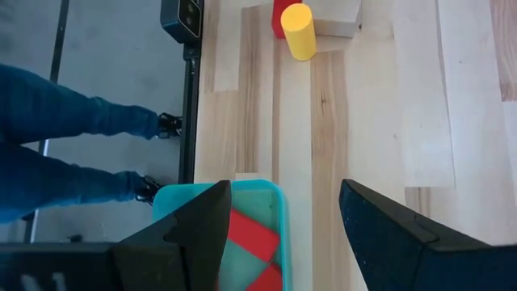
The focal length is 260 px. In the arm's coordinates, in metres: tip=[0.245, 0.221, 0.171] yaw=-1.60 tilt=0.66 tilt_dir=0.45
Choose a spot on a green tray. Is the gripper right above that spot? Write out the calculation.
Green tray: at (174, 198)
Going straight down, the gripper lands at: (327, 200)
Offset right in the image ≈ -0.140 m
Offset up in the image ≈ 0.002 m
Image right, in the arm's axes = (cos(yaw), sin(yaw)) = (cos(-1.60), sin(-1.60)) = (-0.029, -1.000)
Image up, in the arm's axes = (-sin(yaw), cos(yaw)) = (1.000, -0.029)
Move = offset right × image right + offset up × image up = -0.140 × (-0.029, -1.000) + 0.002 × (1.000, -0.029) = (0.006, 0.140) m
Target = tip + move = (0.245, 0.221) + (0.006, 0.140) = (0.251, 0.361) m
Length of the move = √(0.006² + 0.140²) = 0.140 m
Lined up (within 0.02 m)? 0.140 ≥ 0.02, so no
